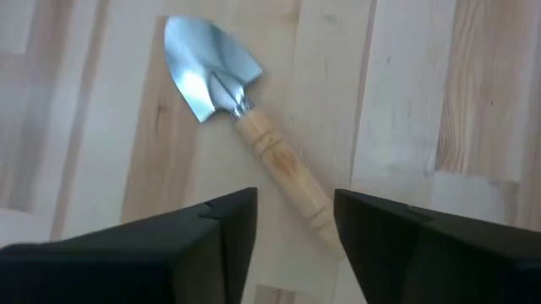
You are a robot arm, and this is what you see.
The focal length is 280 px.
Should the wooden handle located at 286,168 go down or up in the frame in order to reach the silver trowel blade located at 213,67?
up
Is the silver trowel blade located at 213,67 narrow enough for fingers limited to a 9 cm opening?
yep
